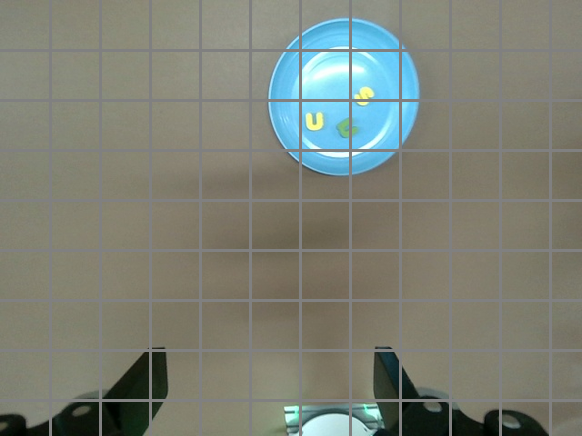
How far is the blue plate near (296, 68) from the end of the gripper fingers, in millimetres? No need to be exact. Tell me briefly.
About 400 millimeters from the blue plate near (296, 68).

